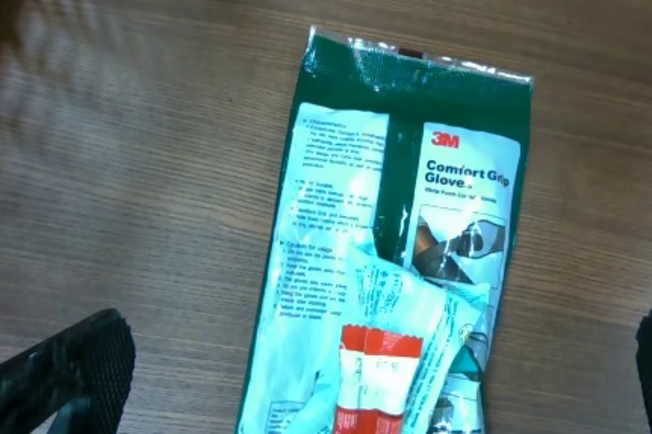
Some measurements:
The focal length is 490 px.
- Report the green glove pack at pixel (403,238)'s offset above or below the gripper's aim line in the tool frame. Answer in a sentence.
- Move 8.0 centimeters down.
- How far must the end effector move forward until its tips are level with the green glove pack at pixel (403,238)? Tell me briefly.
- Around 14.9 centimeters to go.
